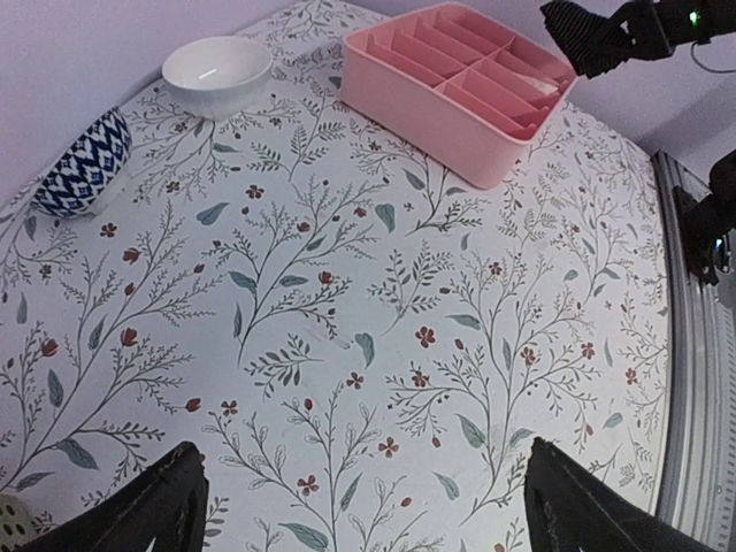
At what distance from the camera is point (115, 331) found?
259 millimetres

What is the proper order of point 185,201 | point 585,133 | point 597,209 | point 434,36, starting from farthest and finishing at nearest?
point 585,133, point 434,36, point 597,209, point 185,201

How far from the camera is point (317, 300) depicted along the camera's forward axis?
1.005 feet

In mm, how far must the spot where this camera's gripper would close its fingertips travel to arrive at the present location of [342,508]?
174

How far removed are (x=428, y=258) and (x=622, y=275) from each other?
9.83 inches

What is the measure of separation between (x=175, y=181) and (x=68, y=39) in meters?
0.20

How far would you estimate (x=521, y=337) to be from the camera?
324 mm

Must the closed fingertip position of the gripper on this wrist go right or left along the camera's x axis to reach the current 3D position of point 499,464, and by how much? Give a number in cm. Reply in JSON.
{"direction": "right", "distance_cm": 10.3}

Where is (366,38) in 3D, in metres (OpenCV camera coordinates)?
(0.002, -0.275, 0.411)

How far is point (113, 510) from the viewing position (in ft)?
0.18

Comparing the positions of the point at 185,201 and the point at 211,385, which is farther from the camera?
the point at 185,201

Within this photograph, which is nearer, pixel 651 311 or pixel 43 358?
pixel 43 358

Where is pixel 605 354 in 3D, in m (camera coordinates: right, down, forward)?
(0.238, 0.083, 0.332)

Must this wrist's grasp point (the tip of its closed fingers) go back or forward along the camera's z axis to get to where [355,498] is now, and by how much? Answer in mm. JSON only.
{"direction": "forward", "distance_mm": 141}

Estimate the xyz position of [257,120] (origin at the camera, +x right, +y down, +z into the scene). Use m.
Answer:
(-0.119, -0.167, 0.403)

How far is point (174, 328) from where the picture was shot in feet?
0.89

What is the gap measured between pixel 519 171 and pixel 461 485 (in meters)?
0.36

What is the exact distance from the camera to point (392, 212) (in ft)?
1.21

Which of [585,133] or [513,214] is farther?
[585,133]

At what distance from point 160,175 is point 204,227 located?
3.32 inches

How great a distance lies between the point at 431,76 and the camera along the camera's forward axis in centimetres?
39.5

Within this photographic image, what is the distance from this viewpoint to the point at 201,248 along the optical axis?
310 millimetres

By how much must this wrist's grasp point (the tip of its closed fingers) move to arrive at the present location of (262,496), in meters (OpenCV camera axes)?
(-0.068, 0.098, 0.131)

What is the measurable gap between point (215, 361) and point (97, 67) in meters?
0.35

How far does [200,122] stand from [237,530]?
1.284 feet

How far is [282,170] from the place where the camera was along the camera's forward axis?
1.210ft

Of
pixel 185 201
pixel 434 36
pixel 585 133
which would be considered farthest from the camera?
pixel 585 133
